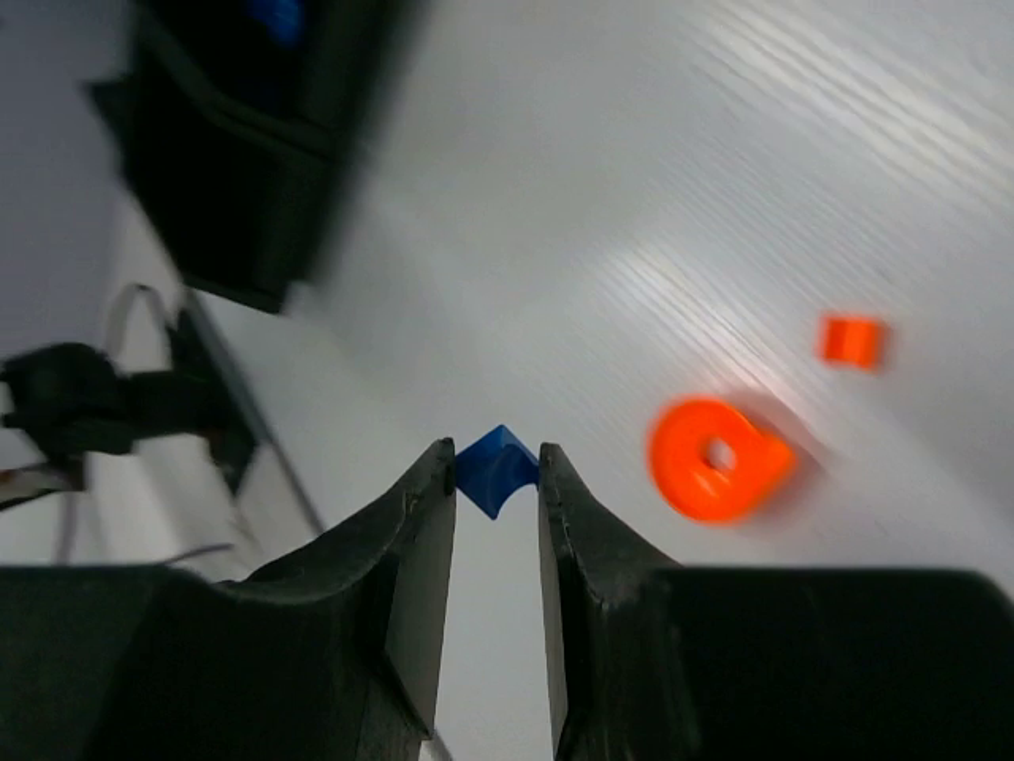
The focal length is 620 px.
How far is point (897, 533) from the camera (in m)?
0.201
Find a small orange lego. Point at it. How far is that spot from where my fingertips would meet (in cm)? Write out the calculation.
Where the fingertips would meet: at (497, 454), depth ≈ 14.9 cm
Small orange lego: at (850, 336), depth ≈ 20.0 cm
Ahead = object depth − fingertip depth = 20.0 − 14.9 = 5.1 cm
Right of the fingertips ≈ 11.2 cm
Down from the fingertips ≈ -3.1 cm
Straight-line distance = √(ahead² + right² + down²) = √(5.1² + 11.2² + (-3.1)²) = 12.7 cm
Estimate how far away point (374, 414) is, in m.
0.410
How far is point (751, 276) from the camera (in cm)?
22.6
